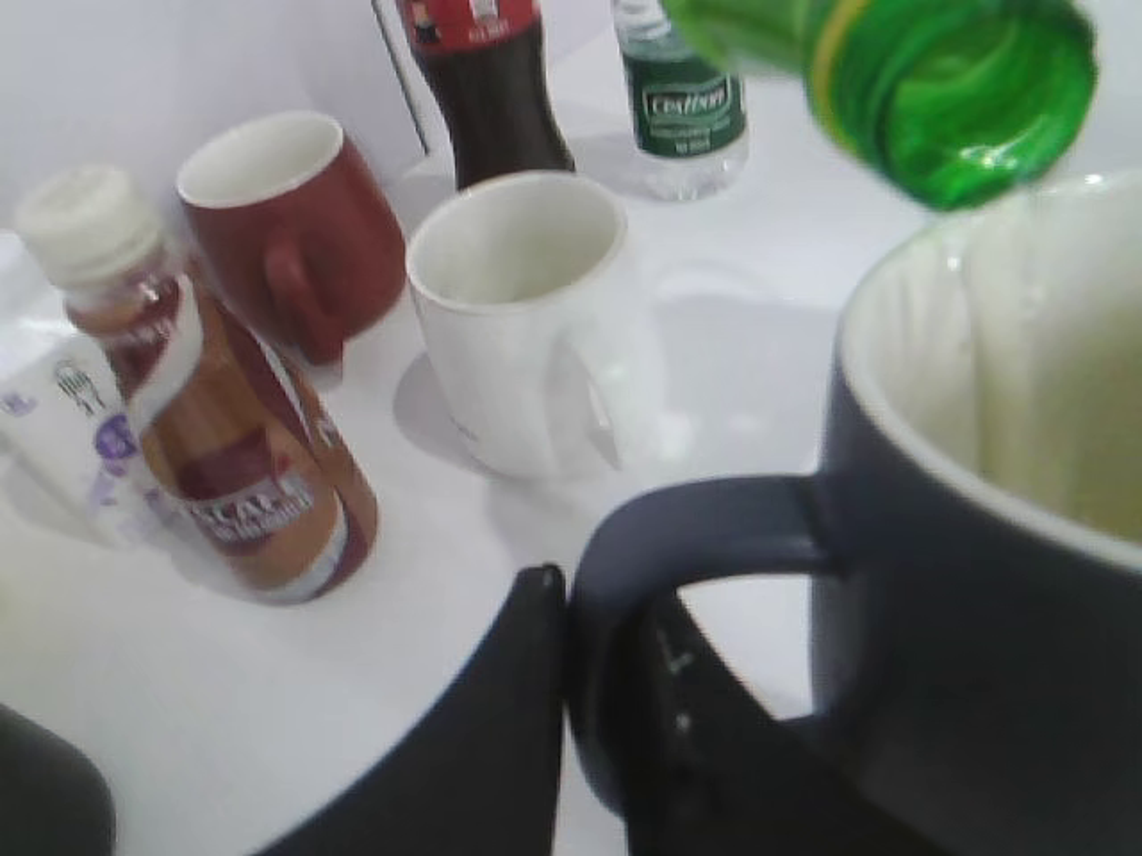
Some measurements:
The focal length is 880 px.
In this photo, of the cup at <291, 218> and the bottle at <239, 441>, the more distant one is the cup.
The actual length of the bottle at <239, 441> is close to 158 millimeters.
The real width of the bottle at <239, 441> is roughly 45 millimeters.
